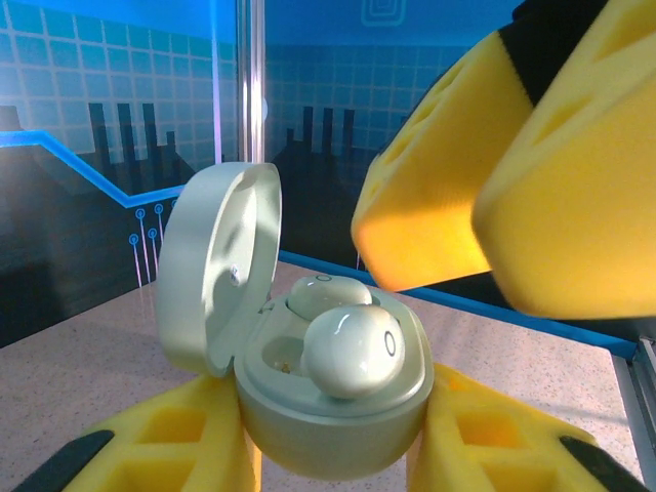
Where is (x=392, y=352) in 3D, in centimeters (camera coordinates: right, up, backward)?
(1.0, -1.7, -6.5)

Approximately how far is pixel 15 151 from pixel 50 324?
0.240 metres

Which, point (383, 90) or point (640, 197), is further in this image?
point (383, 90)

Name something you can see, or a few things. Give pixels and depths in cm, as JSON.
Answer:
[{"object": "open charging case", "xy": [328, 432], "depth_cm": 6.2}]

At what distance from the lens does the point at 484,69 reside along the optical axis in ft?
0.275

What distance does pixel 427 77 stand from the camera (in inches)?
25.56

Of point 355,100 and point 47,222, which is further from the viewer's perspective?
point 355,100

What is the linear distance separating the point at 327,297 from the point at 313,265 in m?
0.748

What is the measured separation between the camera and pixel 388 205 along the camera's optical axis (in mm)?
77

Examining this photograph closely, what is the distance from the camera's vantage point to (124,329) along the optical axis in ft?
1.825

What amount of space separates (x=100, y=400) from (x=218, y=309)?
43.9 cm

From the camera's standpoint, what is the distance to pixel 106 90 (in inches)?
22.03

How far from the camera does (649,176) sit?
0.035 meters

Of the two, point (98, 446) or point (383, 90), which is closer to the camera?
point (98, 446)

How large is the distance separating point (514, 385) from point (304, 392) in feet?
1.660

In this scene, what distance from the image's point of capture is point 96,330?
55.0 cm

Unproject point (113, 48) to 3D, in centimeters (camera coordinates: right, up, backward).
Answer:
(-30.2, 27.7, -55.6)

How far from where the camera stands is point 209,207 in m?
0.063
